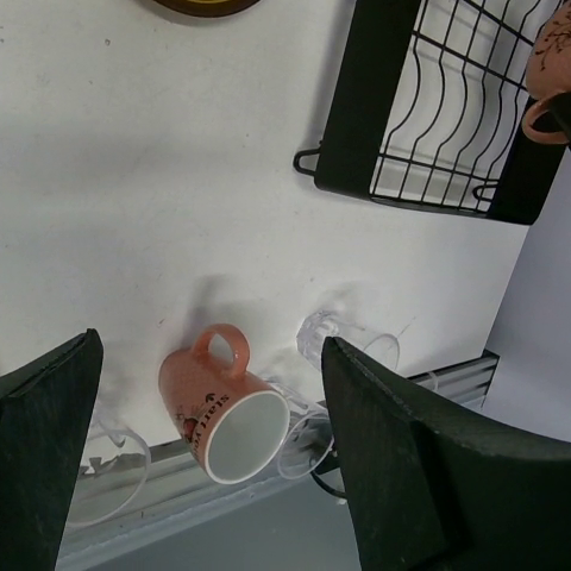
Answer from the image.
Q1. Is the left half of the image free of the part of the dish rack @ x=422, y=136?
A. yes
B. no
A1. A

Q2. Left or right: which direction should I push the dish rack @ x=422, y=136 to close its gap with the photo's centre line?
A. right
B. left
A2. B

